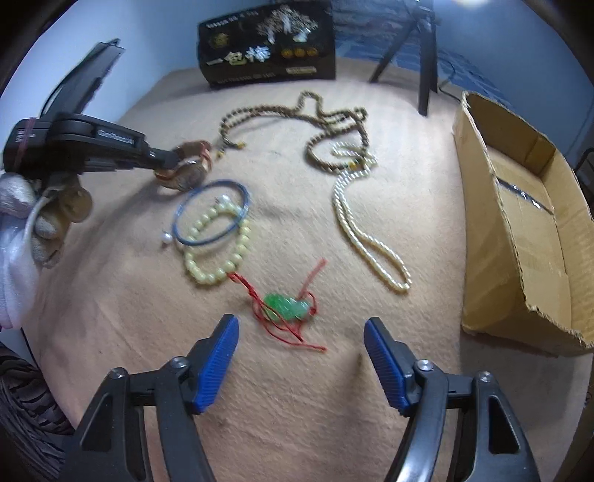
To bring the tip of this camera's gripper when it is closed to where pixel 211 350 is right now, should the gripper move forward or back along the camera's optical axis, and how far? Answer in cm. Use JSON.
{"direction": "back", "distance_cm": 4.7}

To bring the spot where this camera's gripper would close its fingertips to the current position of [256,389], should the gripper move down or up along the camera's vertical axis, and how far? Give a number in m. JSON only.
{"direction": "down", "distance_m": 0.043}

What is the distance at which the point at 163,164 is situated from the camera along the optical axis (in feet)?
0.592

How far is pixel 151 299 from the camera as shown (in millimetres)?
150

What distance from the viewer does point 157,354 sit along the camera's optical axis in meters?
0.131

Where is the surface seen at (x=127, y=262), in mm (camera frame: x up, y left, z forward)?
(-4, 159, 168)

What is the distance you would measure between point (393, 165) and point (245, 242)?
14.7 cm

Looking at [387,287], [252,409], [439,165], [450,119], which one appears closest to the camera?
[252,409]

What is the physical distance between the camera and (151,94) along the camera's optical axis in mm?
395

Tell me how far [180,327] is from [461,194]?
0.844 feet

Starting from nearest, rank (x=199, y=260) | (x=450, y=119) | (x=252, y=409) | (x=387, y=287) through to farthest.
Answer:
(x=252, y=409) < (x=387, y=287) < (x=199, y=260) < (x=450, y=119)

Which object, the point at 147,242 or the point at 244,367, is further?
the point at 147,242

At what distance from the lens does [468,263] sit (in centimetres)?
13.0

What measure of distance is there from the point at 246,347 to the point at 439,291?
0.131 metres

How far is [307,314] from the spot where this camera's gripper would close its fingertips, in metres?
0.009

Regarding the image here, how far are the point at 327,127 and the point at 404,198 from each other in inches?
4.77

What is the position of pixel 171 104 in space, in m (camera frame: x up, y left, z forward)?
(0.305, 0.252, 0.325)

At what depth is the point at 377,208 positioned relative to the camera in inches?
6.49

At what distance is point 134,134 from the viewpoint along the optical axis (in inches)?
4.66

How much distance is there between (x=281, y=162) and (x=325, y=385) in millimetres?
183

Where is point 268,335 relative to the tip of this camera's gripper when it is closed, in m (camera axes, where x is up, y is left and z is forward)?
(-0.011, 0.020, 0.004)

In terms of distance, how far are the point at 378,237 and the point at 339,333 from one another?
0.235ft

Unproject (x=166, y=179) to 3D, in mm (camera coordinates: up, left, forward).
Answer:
(76, 127, 185)

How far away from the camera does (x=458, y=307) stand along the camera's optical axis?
0.126m

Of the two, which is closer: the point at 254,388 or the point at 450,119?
the point at 254,388

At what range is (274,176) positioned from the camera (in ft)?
0.624

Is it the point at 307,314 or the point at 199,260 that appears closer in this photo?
the point at 307,314
